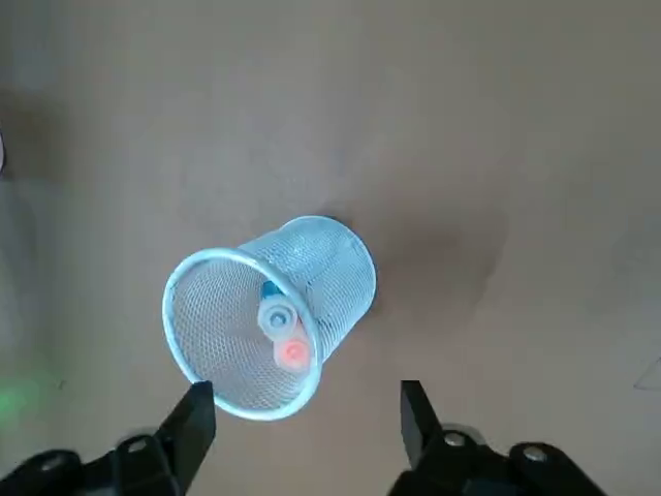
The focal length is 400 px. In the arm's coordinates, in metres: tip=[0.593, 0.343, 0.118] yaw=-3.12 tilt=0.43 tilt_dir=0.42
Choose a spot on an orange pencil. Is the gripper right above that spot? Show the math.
Orange pencil: pixel (292, 352)
Going straight down, the gripper lands at: (389, 287)
Error right in the picture ≈ -0.021 m
Error up in the picture ≈ -0.002 m
Picture right, in the arm's axes = (cos(yaw), sin(yaw)) = (cos(-3.12), sin(-3.12)) = (-1.000, -0.022)
Picture up, in the arm's axes = (-sin(yaw), cos(yaw)) = (0.022, -1.000)
Move = error right * picture right + error up * picture up = -0.021 * (-1.000, -0.022) + (-0.002) * (0.022, -1.000) = (0.021, 0.002) m
Goal = tip + move = (0.593, 0.343) + (0.021, 0.002) = (0.614, 0.345) m
Distance to move = sqrt(0.021^2 + 0.002^2) = 0.021 m
Lined up (within 0.02 m)? 0.021 >= 0.02, so no
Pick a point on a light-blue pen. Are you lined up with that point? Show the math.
Light-blue pen: pixel (276, 315)
Going straight down, the gripper lands at: (389, 287)
Error right in the picture ≈ -0.030 m
Error up in the picture ≈ 0.015 m, after correcting for the viewing angle (in raw pixels, the point is below the landing spot)
Picture right, in the arm's axes = (cos(yaw), sin(yaw)) = (cos(-3.12), sin(-3.12)) = (-1.000, -0.022)
Picture up, in the arm's axes = (-sin(yaw), cos(yaw)) = (0.022, -1.000)
Move = error right * picture right + error up * picture up = -0.030 * (-1.000, -0.022) + 0.015 * (0.022, -1.000) = (0.030, -0.014) m
Goal = tip + move = (0.593, 0.343) + (0.030, -0.014) = (0.623, 0.329) m
Distance to move = sqrt(0.030^2 + (-0.014)^2) = 0.033 m
Lined up (within 0.02 m)? 0.033 >= 0.02, so no
